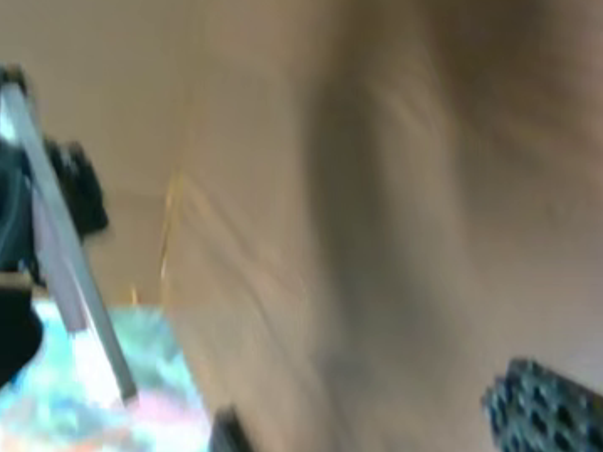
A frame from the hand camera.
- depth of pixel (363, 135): 17 inches.
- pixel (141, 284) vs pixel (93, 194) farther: Pixel (141, 284).
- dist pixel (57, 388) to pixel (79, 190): 31 inches.
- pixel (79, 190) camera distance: 13 inches.
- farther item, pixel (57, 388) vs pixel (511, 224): Pixel (57, 388).
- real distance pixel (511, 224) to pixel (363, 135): 6 inches.
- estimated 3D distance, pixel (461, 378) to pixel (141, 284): 27 inches.
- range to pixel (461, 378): 14 inches.
